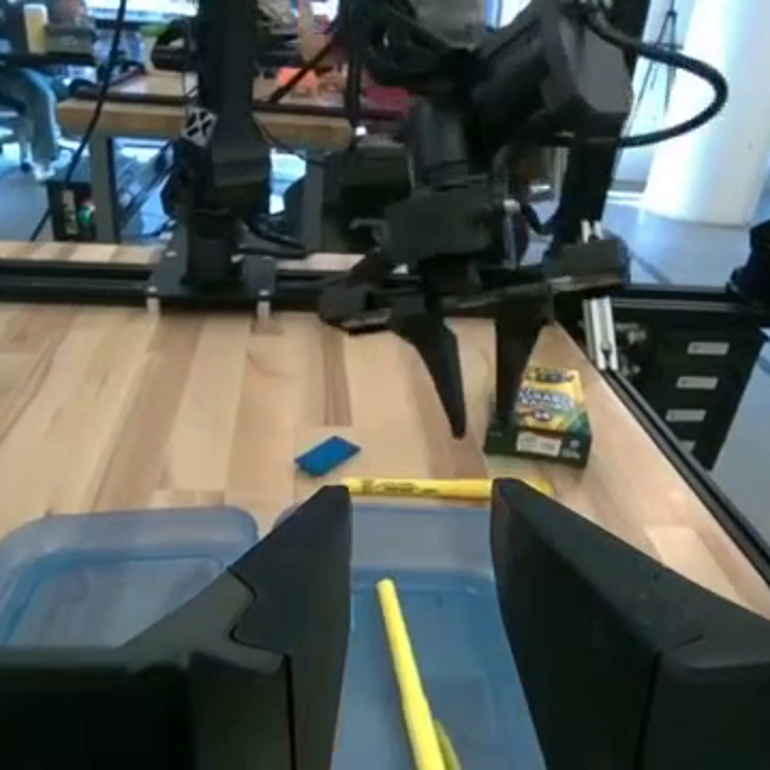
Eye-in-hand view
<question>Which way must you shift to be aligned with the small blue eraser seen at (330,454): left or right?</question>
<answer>left</answer>
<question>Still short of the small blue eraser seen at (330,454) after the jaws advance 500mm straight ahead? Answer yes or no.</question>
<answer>no</answer>
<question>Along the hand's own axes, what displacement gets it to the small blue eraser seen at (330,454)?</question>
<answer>left: 29mm, down: 151mm, forward: 344mm</answer>
